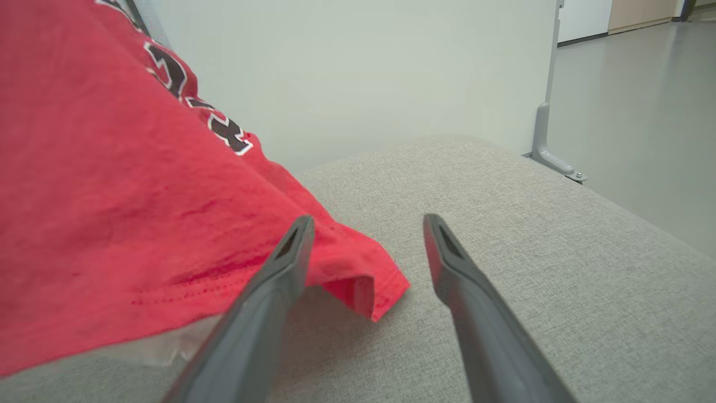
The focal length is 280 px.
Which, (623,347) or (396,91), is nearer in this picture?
(623,347)

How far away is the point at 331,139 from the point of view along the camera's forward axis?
74.6 centimetres

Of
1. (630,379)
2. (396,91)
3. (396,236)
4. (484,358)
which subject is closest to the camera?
(484,358)

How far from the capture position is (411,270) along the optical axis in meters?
0.237

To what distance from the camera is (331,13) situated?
61.0 cm

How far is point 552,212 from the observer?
10.41 inches

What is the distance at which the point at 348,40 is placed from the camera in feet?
2.103

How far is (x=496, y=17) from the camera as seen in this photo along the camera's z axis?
683 millimetres

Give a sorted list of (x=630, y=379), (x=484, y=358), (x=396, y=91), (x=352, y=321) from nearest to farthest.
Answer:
(x=484, y=358), (x=630, y=379), (x=352, y=321), (x=396, y=91)

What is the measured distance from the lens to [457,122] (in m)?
0.799

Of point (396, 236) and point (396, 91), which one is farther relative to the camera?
point (396, 91)

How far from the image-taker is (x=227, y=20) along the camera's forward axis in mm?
575

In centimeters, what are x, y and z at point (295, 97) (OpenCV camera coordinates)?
(-15.3, -25.3, 67.7)

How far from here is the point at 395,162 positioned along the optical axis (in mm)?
423

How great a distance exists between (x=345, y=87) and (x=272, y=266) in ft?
2.223

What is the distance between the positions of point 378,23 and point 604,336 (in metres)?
0.694

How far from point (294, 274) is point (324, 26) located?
2.226 feet

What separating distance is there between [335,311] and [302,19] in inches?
24.78

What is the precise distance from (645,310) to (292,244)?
0.752ft

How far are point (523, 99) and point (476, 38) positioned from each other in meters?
0.246

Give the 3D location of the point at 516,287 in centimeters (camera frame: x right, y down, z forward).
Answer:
(11.9, 6.5, 20.5)

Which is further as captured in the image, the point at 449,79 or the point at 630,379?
the point at 449,79

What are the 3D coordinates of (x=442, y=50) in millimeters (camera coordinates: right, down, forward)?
(214, -382, 696)
